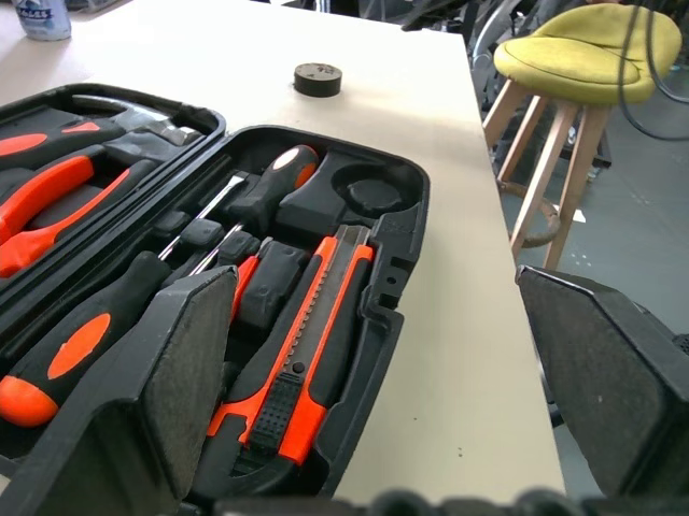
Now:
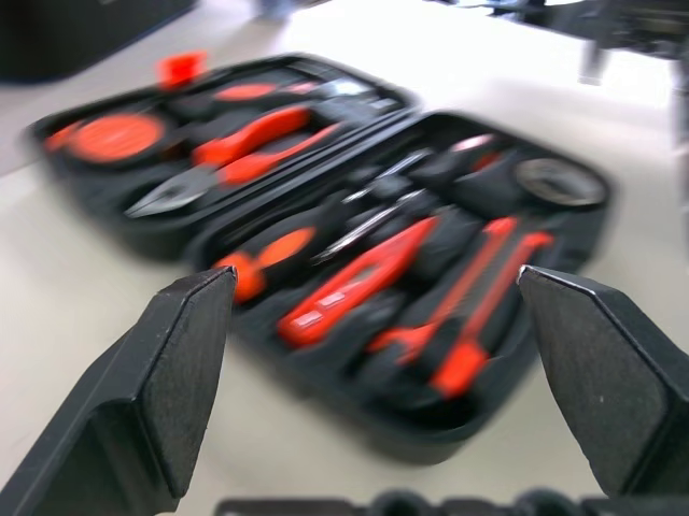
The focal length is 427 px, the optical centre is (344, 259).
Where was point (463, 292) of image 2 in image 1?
[297, 336]
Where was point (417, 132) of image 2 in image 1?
[226, 158]
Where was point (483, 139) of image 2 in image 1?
[300, 149]
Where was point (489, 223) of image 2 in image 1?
[314, 246]
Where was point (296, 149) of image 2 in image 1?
[85, 210]
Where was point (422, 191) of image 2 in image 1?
[241, 227]
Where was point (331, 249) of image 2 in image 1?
hidden
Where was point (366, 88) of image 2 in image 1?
[164, 116]
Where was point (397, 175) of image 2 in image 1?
[212, 214]
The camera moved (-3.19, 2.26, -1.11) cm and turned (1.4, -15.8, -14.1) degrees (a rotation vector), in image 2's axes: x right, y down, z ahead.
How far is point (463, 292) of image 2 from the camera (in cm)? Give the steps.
Match in image 1: (297, 336)
Lens distortion: small
Without the rotation = (297, 336) rotated by (-1.4, 15.8, 14.1) degrees = (396, 348)
Disparity in x = 396 - 463 = -67 px
Pixels from centre = 396 - 344 = 52 px
Depth = (focal length * move right - pixels from centre * move ahead) / disparity = (427 * (-3.19) - 52 * (-1.11)) / (-67) = (-1362.13 - (-57.72)) / (-67) = -1304.41 / (-67) = 19.5 cm
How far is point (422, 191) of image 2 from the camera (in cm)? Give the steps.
Match in image 1: (241, 227)
Lens distortion: small
Without the rotation = (241, 227) rotated by (-1.4, 15.8, 14.1) degrees = (369, 229)
Disparity in x = 369 - 422 = -53 px
Pixels from centre = 369 - 344 = 25 px
Depth = (focal length * move right - pixels from centre * move ahead) / disparity = (427 * (-3.19) - 25 * (-1.11)) / (-53) = (-1362.13 - (-27.75)) / (-53) = -1334.38 / (-53) = 25.2 cm
